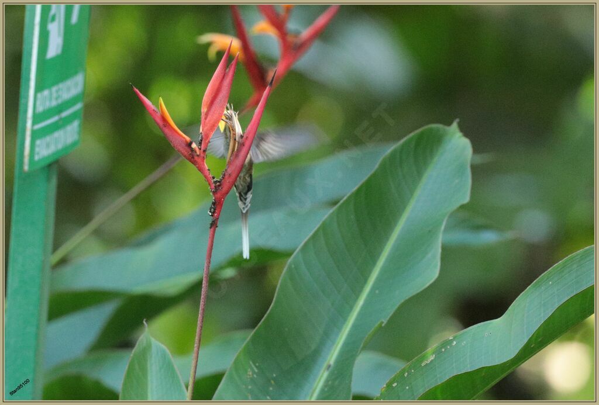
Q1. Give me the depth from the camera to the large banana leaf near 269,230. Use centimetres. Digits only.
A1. 83.4

